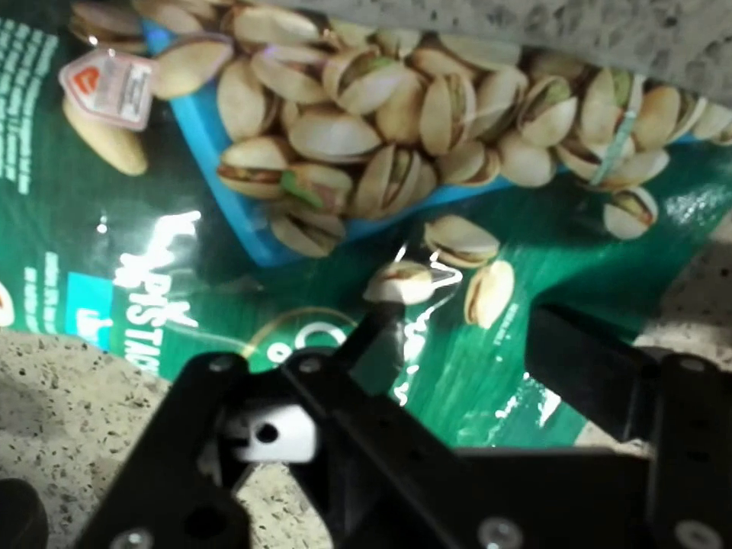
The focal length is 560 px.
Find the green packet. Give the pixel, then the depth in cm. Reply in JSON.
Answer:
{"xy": [316, 205], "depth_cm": 14.1}

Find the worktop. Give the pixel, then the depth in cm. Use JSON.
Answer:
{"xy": [79, 442], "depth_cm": 23.2}

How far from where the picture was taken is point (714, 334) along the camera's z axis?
153mm

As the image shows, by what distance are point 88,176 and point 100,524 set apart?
0.287ft

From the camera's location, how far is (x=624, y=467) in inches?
3.67

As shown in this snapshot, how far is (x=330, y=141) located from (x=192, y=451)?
0.254 ft

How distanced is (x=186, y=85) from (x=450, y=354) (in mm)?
99

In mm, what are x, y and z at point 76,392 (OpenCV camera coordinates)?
(-114, 47, 221)

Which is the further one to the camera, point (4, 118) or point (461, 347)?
point (461, 347)

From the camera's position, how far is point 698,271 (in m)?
0.148

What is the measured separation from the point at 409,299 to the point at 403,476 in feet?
0.242

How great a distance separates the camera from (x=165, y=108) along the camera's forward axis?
13.1cm

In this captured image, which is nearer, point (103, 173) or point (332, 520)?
point (332, 520)

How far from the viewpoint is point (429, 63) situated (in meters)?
0.131

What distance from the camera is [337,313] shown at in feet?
0.504

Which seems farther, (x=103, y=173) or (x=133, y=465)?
(x=103, y=173)

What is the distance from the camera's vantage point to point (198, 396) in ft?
0.356

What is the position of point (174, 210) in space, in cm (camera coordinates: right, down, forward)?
(-4.8, -1.6, 14.0)

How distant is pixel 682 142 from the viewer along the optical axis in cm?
13.2
